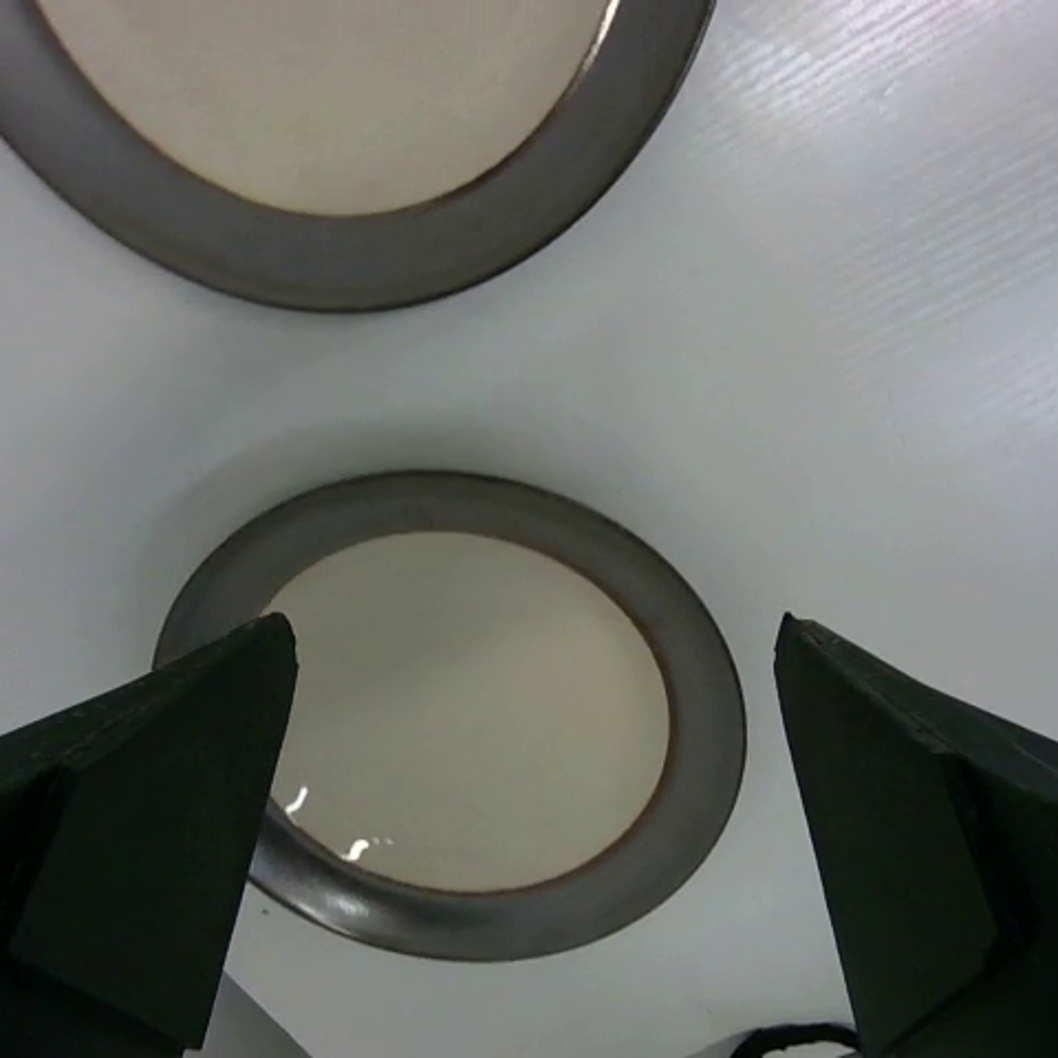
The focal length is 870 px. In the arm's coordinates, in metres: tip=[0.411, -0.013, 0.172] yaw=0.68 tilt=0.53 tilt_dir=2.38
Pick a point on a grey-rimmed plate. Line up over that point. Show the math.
Grey-rimmed plate: pixel (486, 739)
Where the gripper would land: (583, 424)
Error right in the image ≈ -0.041 m
Error up in the image ≈ -0.133 m
Image right, in the arm's axes = (cos(yaw), sin(yaw)) = (cos(0.68), sin(0.68)) = (0.778, 0.629)
Image up, in the arm's axes = (-sin(yaw), cos(yaw)) = (-0.629, 0.778)
Move = error right × image right + error up × image up = -0.041 × (0.778, 0.629) + (-0.133) × (-0.629, 0.778) = (0.052, -0.129) m
Target = tip + move = (0.411, -0.013) + (0.052, -0.129) = (0.463, -0.142) m
Distance to move = √(0.052² + (-0.129)²) = 0.139 m
Lined up already (within 0.02 m)? 0.139 ≥ 0.02, so no
